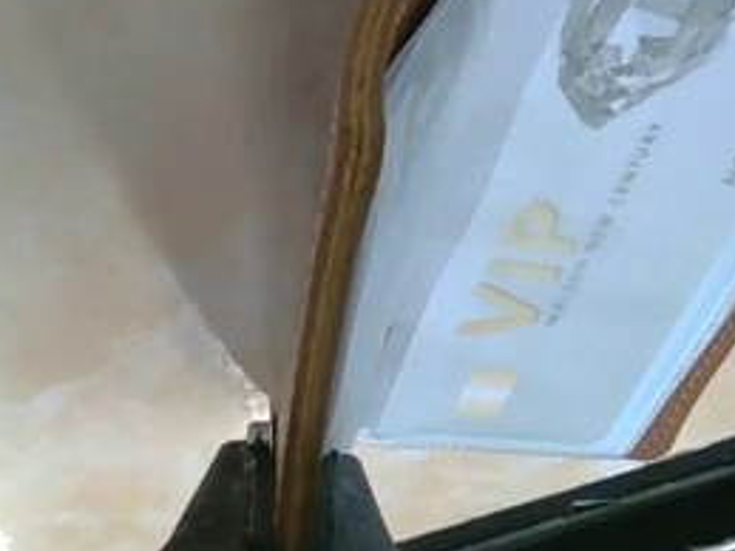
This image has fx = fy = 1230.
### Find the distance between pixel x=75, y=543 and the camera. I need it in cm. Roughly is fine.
approx. 22 cm

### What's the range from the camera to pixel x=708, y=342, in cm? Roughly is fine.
approx. 21 cm

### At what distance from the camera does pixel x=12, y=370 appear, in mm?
approx. 189 mm

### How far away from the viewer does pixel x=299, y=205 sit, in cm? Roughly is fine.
approx. 18 cm

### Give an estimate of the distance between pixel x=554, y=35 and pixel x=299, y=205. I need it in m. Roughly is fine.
approx. 0.05 m

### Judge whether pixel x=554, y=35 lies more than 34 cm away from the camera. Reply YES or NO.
NO

